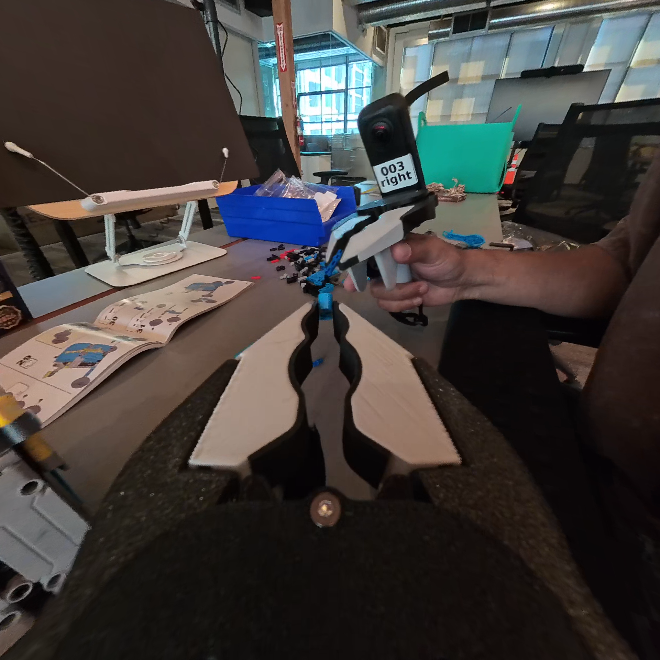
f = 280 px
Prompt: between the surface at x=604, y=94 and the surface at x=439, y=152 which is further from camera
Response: The surface at x=604, y=94.

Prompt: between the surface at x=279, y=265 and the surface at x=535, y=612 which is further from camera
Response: The surface at x=279, y=265.

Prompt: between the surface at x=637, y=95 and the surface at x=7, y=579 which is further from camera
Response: The surface at x=637, y=95.

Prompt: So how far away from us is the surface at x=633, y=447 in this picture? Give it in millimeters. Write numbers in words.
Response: Two hundred nine millimetres.

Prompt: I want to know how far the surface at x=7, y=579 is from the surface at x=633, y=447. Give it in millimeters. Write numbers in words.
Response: Three hundred eighty-four millimetres.

